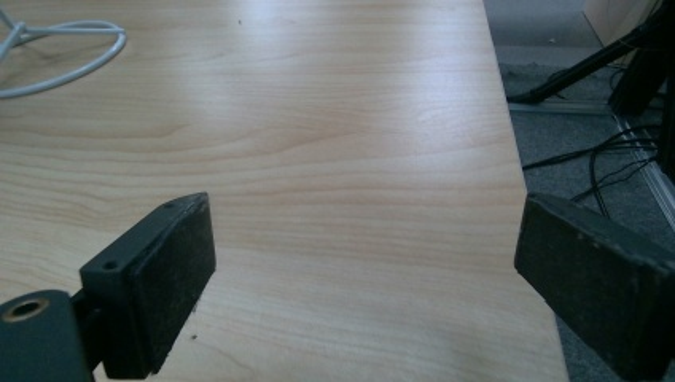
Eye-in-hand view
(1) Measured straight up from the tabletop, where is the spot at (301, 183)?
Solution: 0 millimeters
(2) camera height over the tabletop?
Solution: 131 millimeters
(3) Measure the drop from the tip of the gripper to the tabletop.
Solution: 42 millimeters
